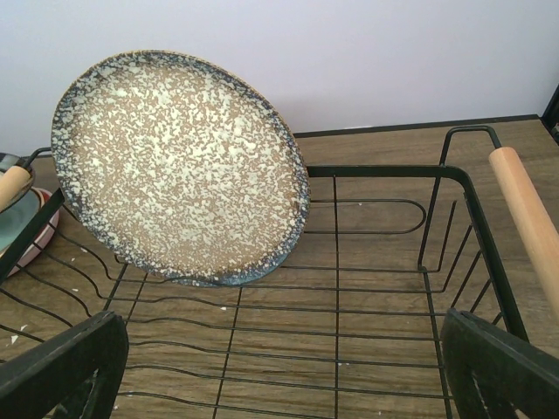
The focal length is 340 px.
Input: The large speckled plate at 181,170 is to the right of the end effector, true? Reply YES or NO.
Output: NO
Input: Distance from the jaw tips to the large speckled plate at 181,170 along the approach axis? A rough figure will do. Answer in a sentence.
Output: The axial distance from the jaws to the large speckled plate at 181,170 is 10 in.
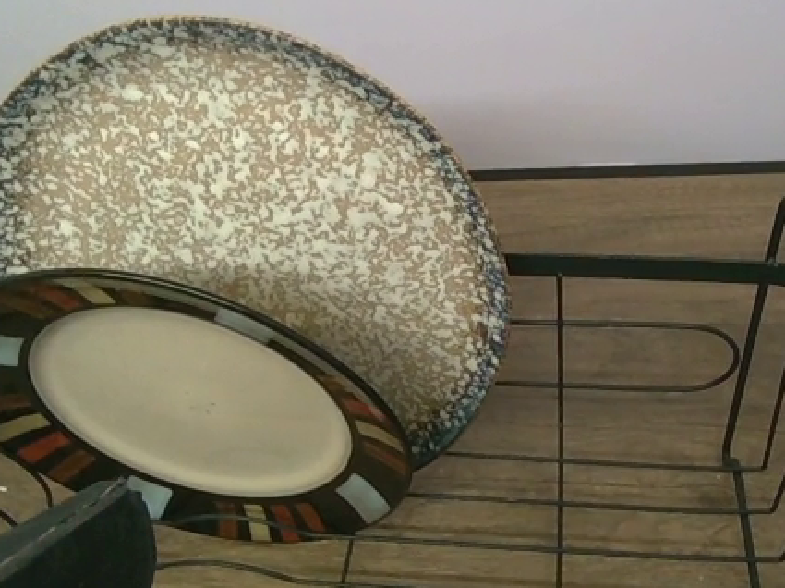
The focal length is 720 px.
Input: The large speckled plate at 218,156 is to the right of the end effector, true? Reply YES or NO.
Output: NO
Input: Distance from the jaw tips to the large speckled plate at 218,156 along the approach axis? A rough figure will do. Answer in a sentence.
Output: The axial distance from the jaws to the large speckled plate at 218,156 is 10 in.
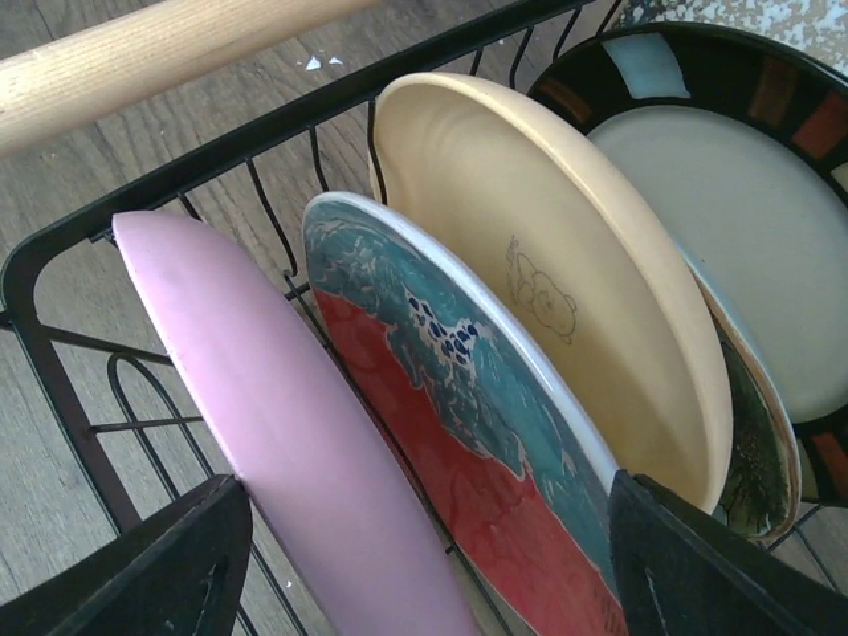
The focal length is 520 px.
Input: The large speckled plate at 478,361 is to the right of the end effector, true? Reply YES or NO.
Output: YES
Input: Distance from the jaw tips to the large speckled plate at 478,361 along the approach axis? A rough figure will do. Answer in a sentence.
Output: The axial distance from the jaws to the large speckled plate at 478,361 is 3 in.
